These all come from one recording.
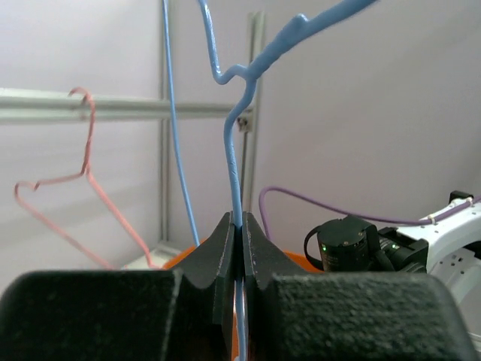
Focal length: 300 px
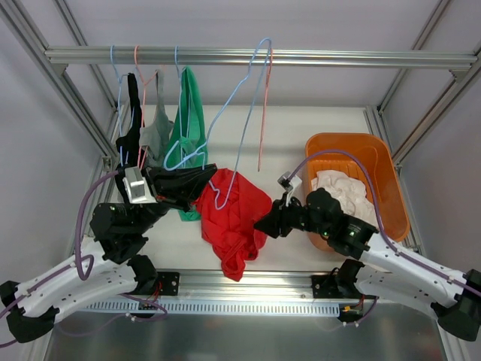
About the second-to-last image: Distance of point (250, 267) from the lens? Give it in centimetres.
In camera coordinates, point (250, 267) has a depth of 8.2 centimeters.
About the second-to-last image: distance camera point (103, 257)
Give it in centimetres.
The estimated depth of point (103, 257) from the camera is 88.0 centimeters.
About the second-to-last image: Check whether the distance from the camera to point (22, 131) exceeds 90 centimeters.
no
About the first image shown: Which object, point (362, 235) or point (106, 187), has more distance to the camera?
When point (362, 235) and point (106, 187) are compared by camera distance, the farther is point (106, 187).
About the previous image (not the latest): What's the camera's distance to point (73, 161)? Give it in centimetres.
Point (73, 161) lies at roughly 74.7 centimeters from the camera.
